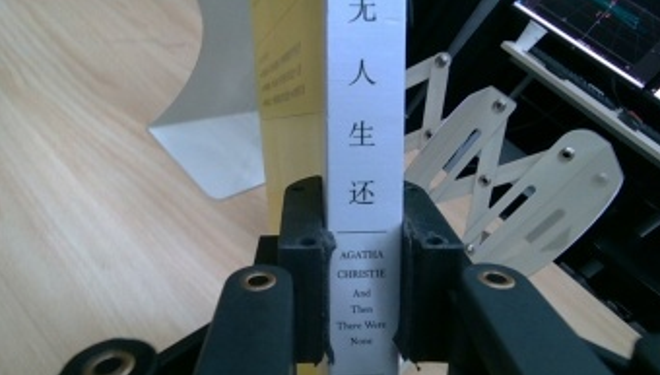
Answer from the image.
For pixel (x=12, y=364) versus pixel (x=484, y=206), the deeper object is pixel (x=484, y=206).
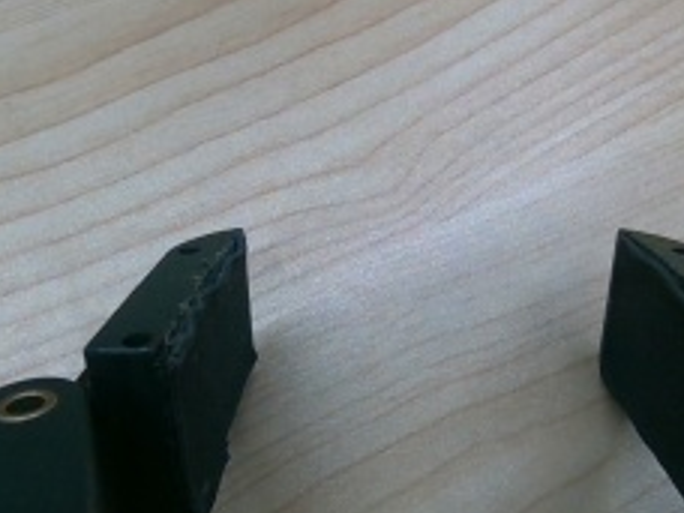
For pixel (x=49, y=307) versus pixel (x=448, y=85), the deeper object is pixel (x=448, y=85).
